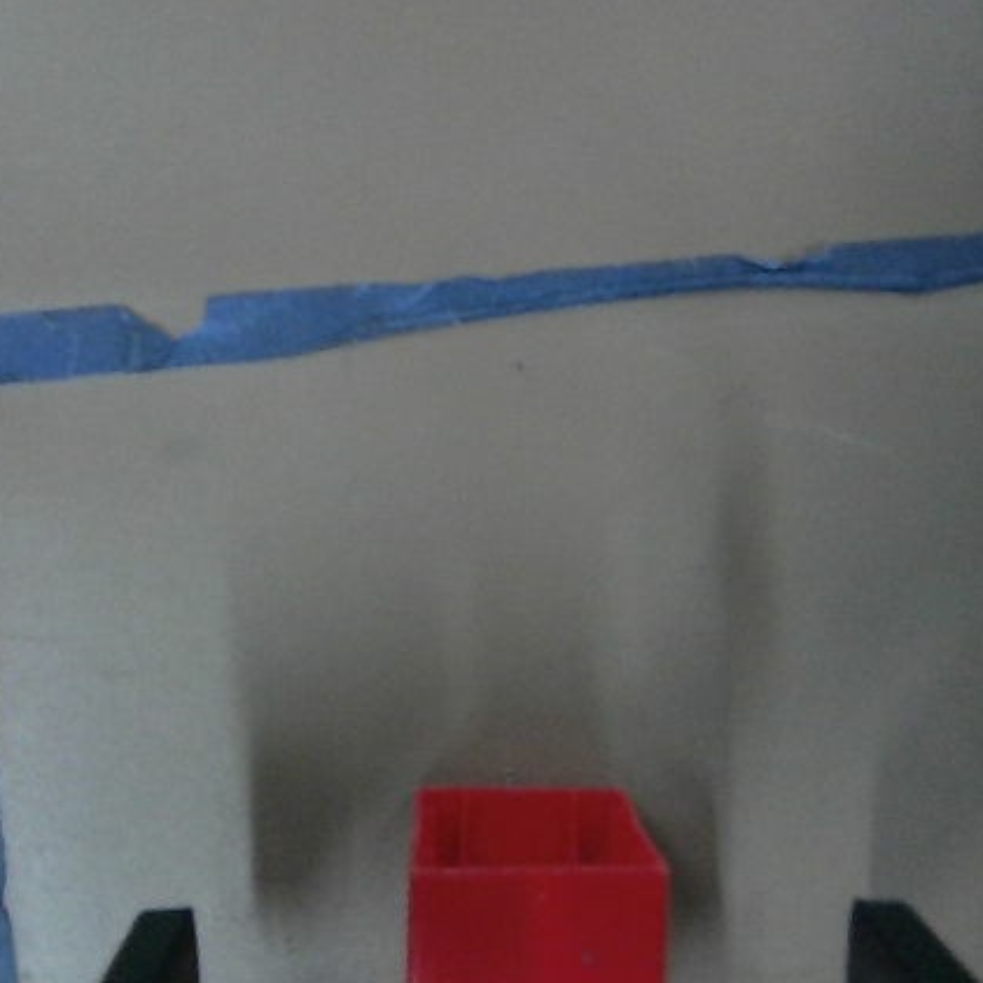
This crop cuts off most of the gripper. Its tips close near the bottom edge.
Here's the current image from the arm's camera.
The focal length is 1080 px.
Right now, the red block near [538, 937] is 3.3 centimetres from the gripper tips.
